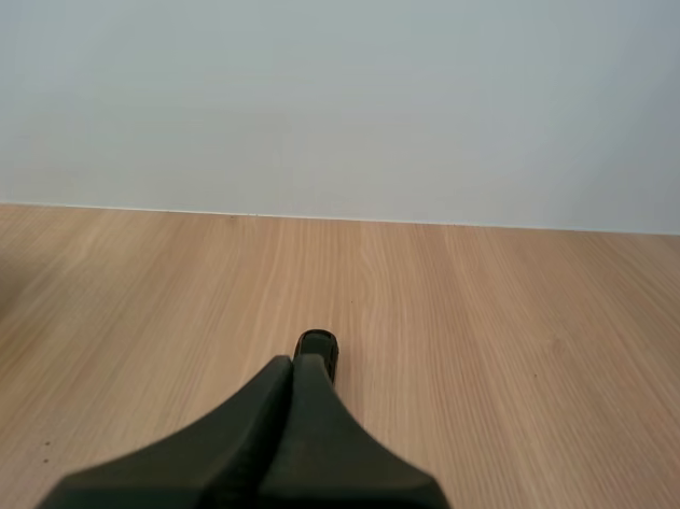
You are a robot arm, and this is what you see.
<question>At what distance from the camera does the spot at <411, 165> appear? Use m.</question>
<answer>The spot at <411, 165> sits about 0.396 m away.</answer>
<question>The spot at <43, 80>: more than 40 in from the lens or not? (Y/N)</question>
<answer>N.</answer>
